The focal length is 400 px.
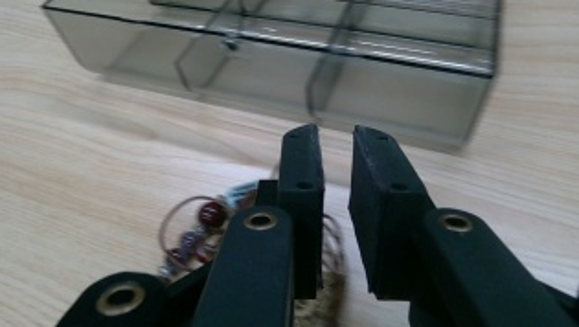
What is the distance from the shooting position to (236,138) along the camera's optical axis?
0.174 meters

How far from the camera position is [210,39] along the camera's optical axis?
14.9cm

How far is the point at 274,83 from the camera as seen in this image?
170 mm

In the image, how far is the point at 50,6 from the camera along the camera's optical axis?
0.171 meters

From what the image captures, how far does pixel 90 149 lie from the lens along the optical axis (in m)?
0.179

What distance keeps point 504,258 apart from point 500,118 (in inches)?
4.80

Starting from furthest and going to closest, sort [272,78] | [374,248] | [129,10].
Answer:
[129,10] > [272,78] > [374,248]

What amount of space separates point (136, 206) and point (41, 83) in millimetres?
108

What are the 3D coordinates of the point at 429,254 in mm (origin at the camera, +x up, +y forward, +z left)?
(-15, 67, -24)

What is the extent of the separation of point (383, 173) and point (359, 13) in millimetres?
157

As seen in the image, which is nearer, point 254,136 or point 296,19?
point 254,136

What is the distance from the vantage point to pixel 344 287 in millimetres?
129

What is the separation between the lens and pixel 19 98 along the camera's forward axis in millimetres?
207

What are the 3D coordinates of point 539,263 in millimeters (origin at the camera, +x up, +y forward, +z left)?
(-32, 127, -81)

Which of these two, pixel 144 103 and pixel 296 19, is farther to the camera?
pixel 296 19

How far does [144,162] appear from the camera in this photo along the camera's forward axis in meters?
0.172

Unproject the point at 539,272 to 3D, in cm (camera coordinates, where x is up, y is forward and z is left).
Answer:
(-3.5, 12.6, -8.0)

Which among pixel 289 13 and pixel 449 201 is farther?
pixel 289 13

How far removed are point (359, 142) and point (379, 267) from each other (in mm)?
30

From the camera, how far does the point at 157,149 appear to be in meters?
0.175

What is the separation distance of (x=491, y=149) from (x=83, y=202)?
164 millimetres

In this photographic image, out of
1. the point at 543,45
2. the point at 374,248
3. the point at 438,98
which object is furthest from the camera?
the point at 543,45

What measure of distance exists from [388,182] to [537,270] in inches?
3.28
